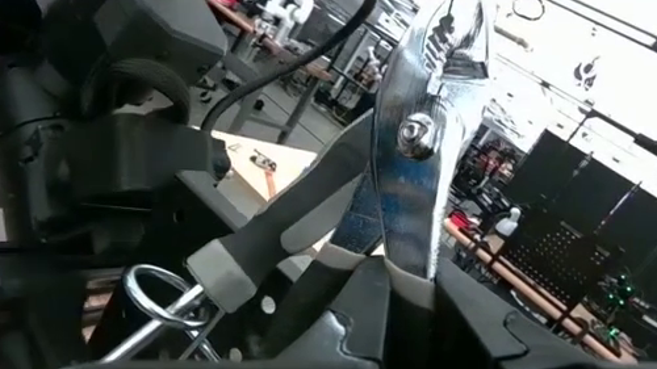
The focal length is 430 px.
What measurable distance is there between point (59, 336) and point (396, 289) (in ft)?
0.579

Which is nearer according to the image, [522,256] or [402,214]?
[402,214]

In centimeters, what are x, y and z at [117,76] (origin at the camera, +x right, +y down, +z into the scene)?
(-9.7, -5.0, 20.6)

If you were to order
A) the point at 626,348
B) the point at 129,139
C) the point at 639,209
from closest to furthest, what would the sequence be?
the point at 129,139 < the point at 626,348 < the point at 639,209

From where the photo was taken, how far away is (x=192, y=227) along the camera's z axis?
19.1 cm

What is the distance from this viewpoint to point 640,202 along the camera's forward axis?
3.243m

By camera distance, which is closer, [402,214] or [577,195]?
[402,214]

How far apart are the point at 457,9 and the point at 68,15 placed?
19.5 cm

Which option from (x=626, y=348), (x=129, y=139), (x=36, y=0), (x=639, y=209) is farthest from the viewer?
(x=639, y=209)

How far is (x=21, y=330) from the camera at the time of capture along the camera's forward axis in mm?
188

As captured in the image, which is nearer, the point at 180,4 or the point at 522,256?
the point at 180,4

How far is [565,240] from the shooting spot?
209.8cm

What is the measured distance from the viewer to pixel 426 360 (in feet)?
0.273

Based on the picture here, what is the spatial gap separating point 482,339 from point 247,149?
1.488 m

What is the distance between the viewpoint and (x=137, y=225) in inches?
8.38

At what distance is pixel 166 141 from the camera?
8.22 inches

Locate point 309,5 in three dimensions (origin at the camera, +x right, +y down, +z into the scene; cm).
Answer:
(-12.9, -127.3, 310.0)

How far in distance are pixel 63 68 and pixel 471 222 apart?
2.513 m

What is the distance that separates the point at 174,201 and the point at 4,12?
0.462 ft

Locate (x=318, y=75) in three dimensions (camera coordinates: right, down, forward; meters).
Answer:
(-0.069, -0.854, 3.398)

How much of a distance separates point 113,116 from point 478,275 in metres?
2.375

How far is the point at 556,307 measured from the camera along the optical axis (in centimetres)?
201.9

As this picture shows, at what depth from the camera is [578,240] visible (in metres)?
2.067
